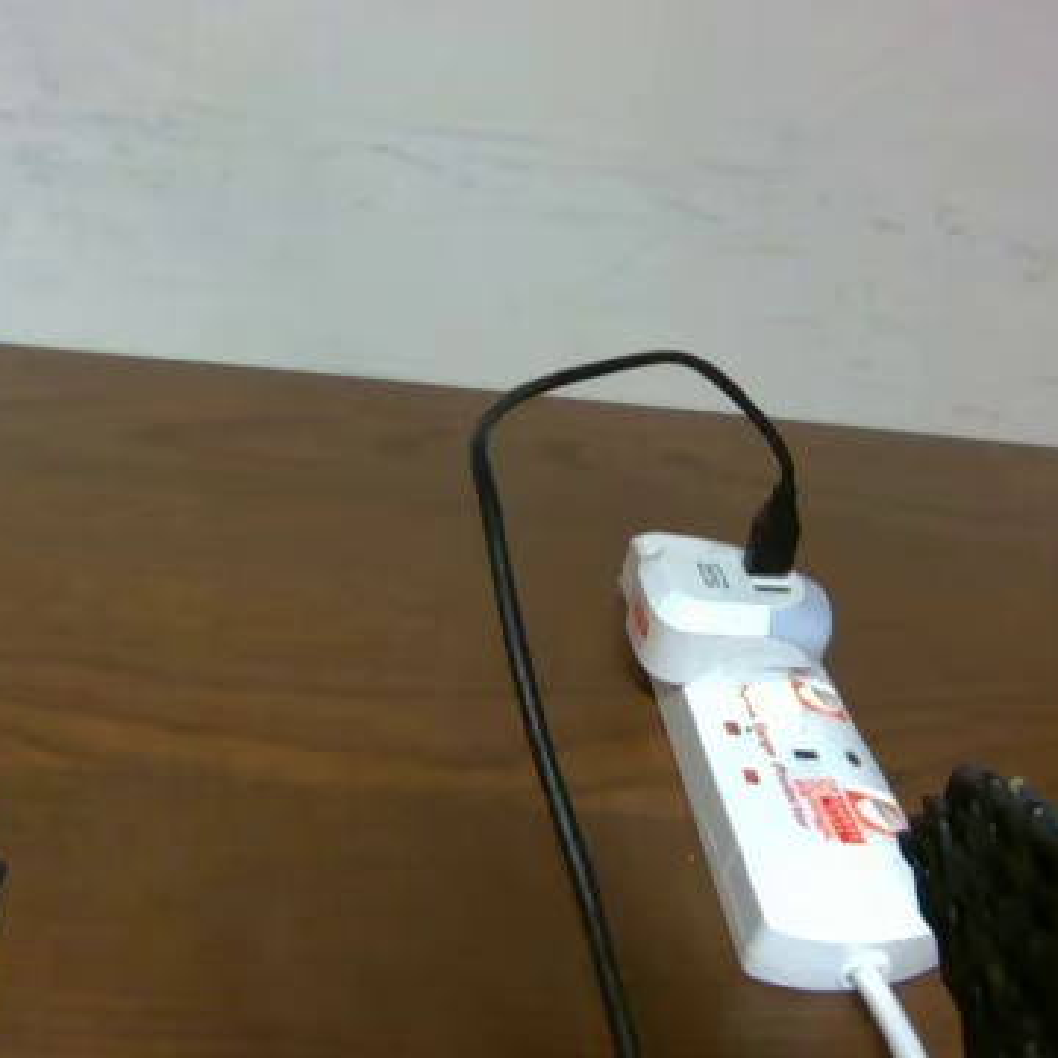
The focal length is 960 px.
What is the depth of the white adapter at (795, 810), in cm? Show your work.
Actual span ≈ 15.7 cm
Edge pixels: (704, 542), (855, 985)
Span in the image = √((855 − 704)² + (985 − 542)²) = 468 px
Distance from the camera = focal length × actual span / span in the image = 960 × 15.7 / 468 = 32.2 cm
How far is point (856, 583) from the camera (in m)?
0.47
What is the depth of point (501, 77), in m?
0.53
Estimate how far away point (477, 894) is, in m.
0.29
